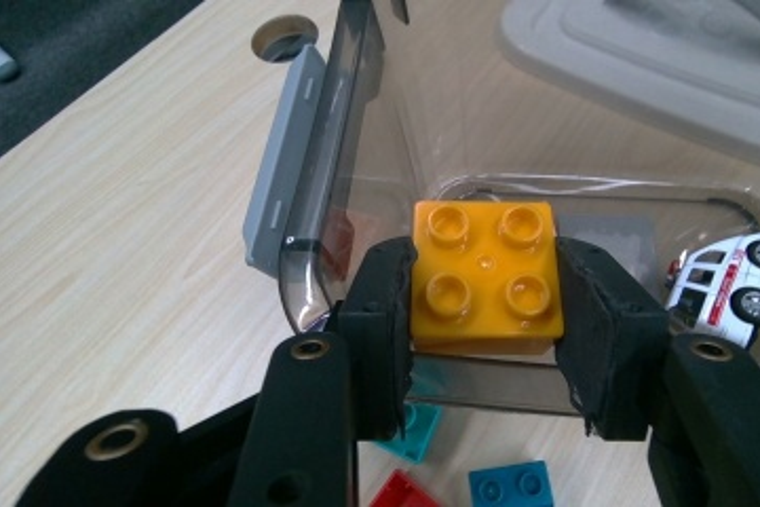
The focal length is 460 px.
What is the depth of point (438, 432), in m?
0.217
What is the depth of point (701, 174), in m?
0.269
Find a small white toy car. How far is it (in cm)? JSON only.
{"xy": [723, 305], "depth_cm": 19.1}
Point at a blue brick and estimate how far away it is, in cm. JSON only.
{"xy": [509, 486], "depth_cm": 18.1}
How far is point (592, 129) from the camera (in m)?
0.286
